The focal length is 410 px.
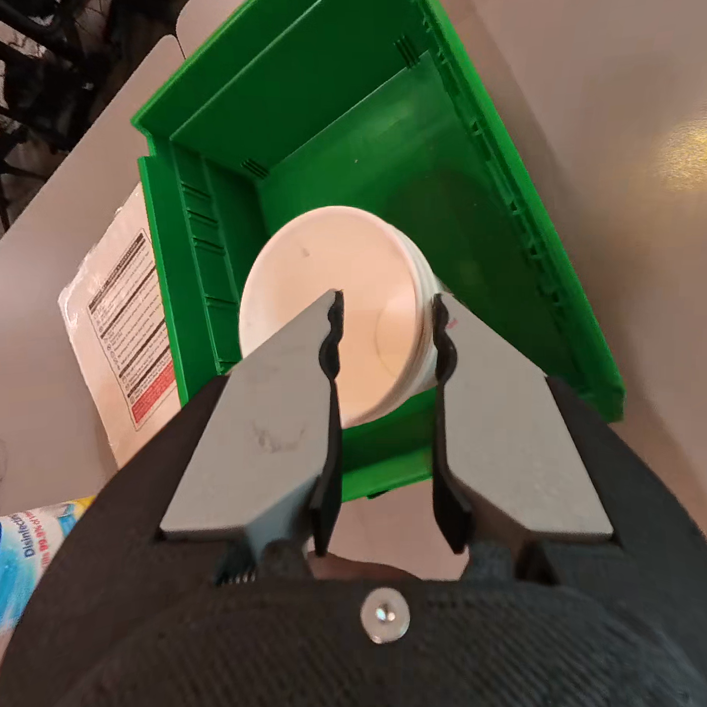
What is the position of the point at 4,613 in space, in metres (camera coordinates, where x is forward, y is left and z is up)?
(0.314, 0.236, -0.177)

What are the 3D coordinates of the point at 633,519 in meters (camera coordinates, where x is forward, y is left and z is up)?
(0.062, -0.045, -0.026)

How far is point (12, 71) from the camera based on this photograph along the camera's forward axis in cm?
210.0

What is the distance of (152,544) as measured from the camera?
0.216ft

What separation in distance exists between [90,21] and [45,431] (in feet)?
8.38

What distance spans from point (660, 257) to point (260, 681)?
0.829ft

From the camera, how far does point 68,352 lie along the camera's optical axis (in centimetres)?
52.3

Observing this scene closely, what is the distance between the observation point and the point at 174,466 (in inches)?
3.05

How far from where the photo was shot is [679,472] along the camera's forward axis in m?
0.20

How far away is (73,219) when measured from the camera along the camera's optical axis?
0.54 meters

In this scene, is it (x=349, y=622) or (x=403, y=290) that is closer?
(x=349, y=622)

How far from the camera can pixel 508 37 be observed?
0.833 feet

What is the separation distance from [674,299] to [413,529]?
208mm

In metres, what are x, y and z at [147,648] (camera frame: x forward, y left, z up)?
(0.051, 0.023, -0.034)

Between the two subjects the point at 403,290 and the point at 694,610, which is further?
the point at 403,290

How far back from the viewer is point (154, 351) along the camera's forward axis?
43.3cm

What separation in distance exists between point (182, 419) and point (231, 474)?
1.9 cm

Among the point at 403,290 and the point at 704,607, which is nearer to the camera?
the point at 704,607

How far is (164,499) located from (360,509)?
0.796 ft

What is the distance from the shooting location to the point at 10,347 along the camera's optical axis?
60.1cm

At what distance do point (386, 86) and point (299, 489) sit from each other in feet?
1.07
